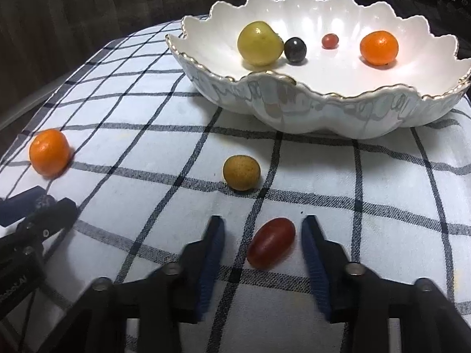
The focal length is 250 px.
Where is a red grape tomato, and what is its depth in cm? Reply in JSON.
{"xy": [271, 242], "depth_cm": 11.6}
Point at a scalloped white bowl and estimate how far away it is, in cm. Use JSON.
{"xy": [339, 116], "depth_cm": 12.8}
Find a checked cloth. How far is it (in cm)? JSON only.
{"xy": [339, 184], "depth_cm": 15.4}
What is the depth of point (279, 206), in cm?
14.6
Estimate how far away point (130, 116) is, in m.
0.218
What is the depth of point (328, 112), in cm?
12.7
